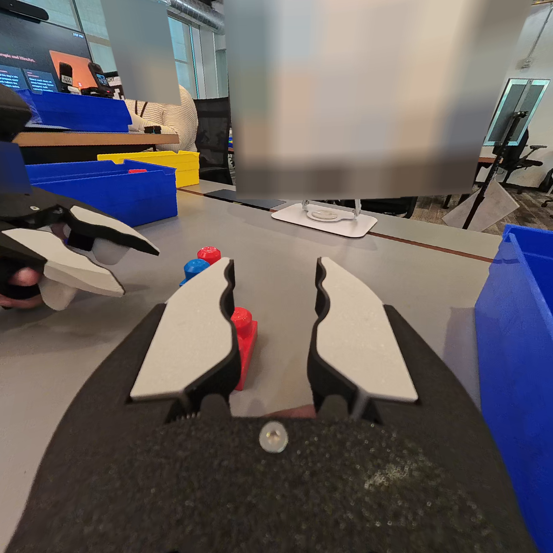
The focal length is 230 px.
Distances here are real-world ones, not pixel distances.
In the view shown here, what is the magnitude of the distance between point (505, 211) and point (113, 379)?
248.5 cm

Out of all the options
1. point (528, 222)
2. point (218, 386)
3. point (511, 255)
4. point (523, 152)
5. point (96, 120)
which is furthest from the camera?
point (523, 152)

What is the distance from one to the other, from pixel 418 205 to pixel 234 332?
4184 mm

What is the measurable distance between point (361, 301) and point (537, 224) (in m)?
4.422

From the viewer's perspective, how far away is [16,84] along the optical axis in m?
2.602

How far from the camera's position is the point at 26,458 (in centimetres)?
14.6

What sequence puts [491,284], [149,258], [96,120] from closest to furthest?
[491,284], [149,258], [96,120]

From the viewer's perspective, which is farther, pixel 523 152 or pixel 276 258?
pixel 523 152

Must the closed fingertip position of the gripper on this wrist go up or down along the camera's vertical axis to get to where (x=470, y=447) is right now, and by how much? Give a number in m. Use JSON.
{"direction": "down", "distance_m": 0.047}

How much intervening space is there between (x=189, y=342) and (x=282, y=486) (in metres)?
0.047

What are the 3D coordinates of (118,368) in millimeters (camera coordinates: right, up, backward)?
(-46, -27, -67)

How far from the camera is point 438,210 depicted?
10.924 feet

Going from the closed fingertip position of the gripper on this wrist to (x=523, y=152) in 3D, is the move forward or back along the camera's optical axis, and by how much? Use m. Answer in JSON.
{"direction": "forward", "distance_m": 4.254}

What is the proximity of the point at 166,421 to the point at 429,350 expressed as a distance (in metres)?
0.077

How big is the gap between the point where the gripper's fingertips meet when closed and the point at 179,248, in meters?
0.314

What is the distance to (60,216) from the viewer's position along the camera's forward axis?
0.747 feet

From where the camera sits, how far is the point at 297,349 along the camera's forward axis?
227mm

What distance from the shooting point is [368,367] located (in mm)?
68

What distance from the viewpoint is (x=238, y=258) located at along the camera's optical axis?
37.9cm

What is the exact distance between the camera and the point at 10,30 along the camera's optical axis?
8.050 ft

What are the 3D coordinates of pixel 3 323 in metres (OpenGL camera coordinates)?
(-0.284, -0.049, -0.241)

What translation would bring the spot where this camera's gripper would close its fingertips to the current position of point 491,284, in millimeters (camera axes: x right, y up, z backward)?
(229, -18, -103)

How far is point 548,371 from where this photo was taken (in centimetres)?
11.2

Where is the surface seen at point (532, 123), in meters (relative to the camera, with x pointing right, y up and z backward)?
(4.642, 2.779, -4.204)

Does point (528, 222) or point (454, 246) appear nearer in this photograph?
point (454, 246)

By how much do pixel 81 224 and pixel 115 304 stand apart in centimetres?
9.4

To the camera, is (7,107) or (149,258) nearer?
(7,107)
